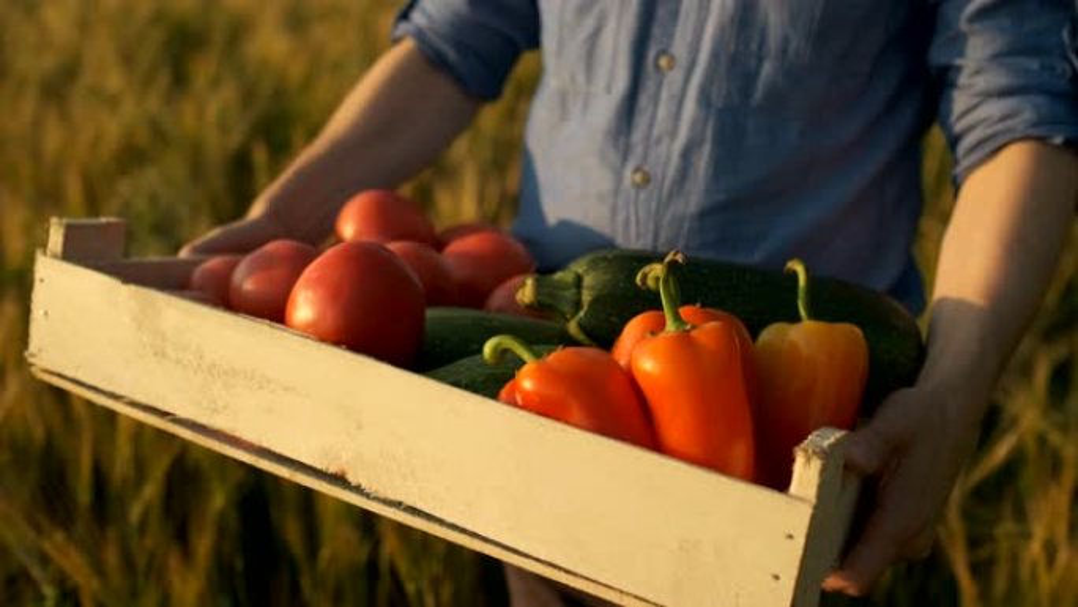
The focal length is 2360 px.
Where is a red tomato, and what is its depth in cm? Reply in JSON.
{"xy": [361, 301], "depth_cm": 142.5}
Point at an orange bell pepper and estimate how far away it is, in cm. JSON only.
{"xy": [804, 382], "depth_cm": 135.1}
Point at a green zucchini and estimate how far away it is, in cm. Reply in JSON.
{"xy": [735, 294], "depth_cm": 149.3}
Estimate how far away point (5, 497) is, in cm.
200.6
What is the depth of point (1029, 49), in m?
1.526
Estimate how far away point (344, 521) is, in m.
1.944
